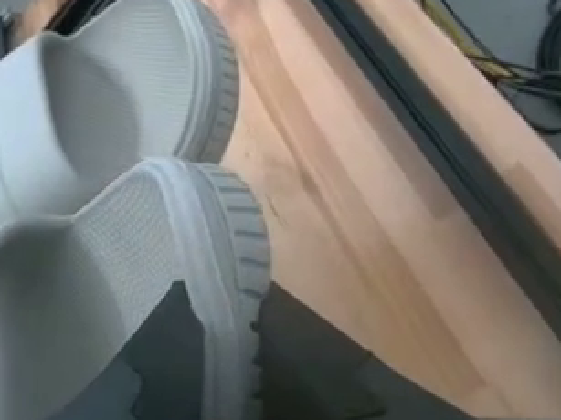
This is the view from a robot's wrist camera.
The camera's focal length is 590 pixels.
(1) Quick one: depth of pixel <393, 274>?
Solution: 31.5 cm
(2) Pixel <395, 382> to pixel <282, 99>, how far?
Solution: 33.6 cm
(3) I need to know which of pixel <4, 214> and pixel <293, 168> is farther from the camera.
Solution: pixel <293, 168>
